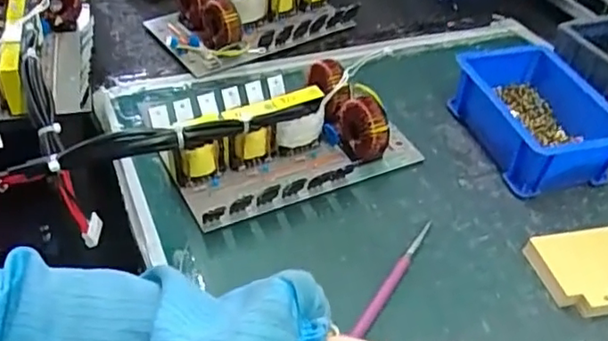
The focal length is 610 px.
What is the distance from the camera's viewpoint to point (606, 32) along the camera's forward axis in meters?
0.680

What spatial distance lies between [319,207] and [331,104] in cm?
9.9

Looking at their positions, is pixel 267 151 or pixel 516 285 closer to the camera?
pixel 516 285

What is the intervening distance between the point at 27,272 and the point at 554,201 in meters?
0.423

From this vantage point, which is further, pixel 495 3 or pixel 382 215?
pixel 495 3

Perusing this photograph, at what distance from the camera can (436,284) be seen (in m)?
0.445

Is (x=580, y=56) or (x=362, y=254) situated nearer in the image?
(x=362, y=254)

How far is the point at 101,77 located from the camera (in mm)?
626

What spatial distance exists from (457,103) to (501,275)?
0.205m

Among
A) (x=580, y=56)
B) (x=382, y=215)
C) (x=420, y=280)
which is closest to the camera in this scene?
(x=420, y=280)

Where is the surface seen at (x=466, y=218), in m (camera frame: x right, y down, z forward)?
(0.132, 0.040, 0.503)

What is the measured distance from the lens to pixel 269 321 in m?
0.225

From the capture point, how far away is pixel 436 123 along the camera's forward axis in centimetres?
60.5

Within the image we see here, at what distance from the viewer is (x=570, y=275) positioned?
1.478 ft

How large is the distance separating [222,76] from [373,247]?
27.6cm

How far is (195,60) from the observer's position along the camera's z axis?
647 millimetres

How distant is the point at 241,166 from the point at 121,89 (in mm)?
184

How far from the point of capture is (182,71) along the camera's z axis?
2.104ft

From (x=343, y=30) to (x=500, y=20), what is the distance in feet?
0.679

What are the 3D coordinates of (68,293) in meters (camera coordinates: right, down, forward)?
(-0.111, 0.058, 0.277)

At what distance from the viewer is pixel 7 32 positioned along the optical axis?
0.603m

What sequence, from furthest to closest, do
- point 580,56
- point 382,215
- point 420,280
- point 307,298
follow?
point 580,56, point 382,215, point 420,280, point 307,298

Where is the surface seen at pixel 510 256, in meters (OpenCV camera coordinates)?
(0.159, 0.067, 0.477)
